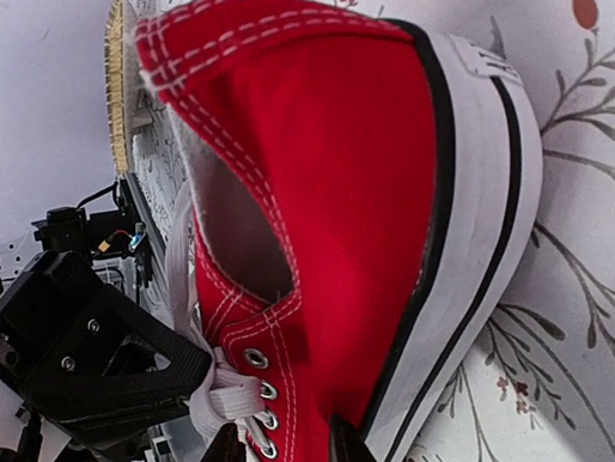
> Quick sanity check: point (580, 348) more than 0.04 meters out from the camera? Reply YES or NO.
YES.
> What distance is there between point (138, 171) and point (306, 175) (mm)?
Looks like 481 millimeters.
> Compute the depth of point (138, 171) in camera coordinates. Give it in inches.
That's 19.5 inches.
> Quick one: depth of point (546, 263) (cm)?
About 8.5 centimeters from the camera.
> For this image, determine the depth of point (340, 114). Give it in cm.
Point (340, 114) sits about 6.8 centimeters away.
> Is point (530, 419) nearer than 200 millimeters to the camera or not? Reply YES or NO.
YES.
